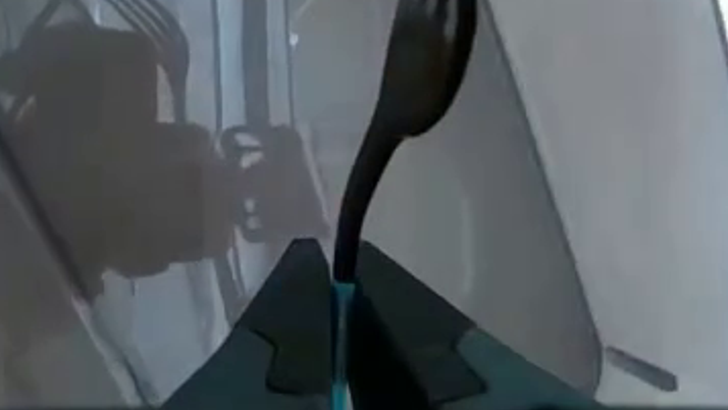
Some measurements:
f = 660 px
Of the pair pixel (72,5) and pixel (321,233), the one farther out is pixel (321,233).
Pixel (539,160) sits 185 millimetres from the camera.
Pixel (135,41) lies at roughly 136 millimetres from the camera.
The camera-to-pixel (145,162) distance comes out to 141 millimetres.
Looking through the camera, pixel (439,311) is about 83 millimetres away.
